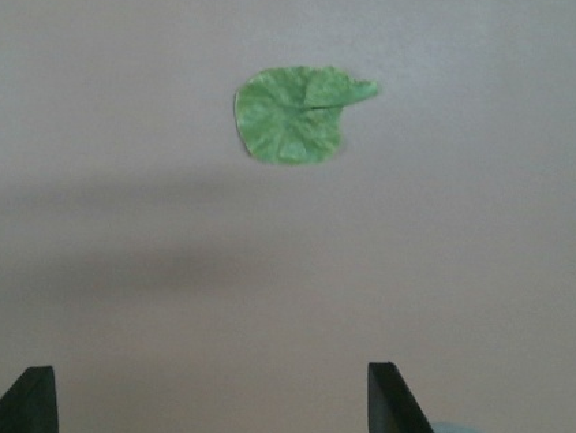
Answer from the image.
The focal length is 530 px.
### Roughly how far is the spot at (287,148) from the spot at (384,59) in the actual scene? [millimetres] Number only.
135

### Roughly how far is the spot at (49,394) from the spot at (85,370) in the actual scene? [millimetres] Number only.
497

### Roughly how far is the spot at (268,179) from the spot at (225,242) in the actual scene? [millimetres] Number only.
82

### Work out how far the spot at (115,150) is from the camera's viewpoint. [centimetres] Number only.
55.0

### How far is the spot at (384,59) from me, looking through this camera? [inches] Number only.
21.3

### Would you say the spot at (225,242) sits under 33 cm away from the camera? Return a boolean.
False

